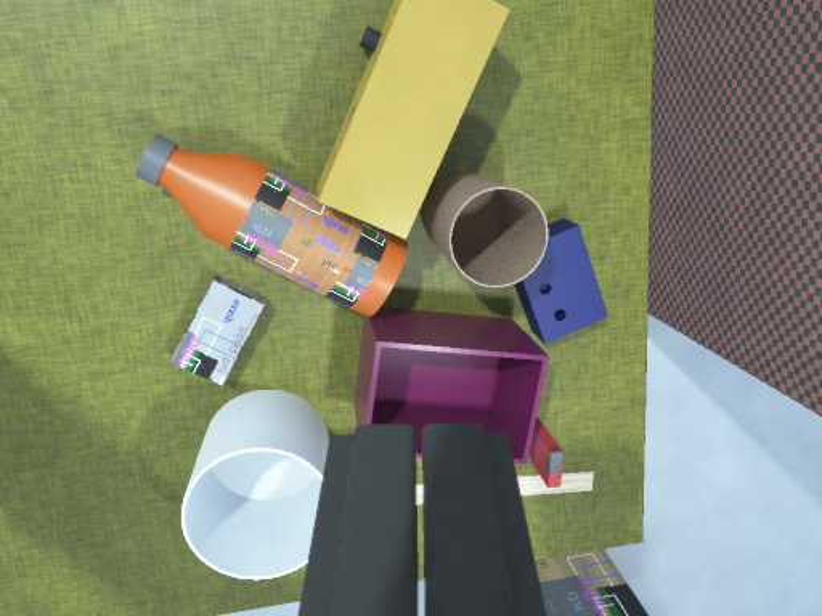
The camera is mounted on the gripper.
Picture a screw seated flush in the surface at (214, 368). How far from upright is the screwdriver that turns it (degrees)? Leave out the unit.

0

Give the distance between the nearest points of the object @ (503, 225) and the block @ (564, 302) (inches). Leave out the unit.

0.2

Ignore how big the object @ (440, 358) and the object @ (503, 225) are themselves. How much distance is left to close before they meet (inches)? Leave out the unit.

1.8

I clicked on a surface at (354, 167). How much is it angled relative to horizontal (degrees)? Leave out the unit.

0

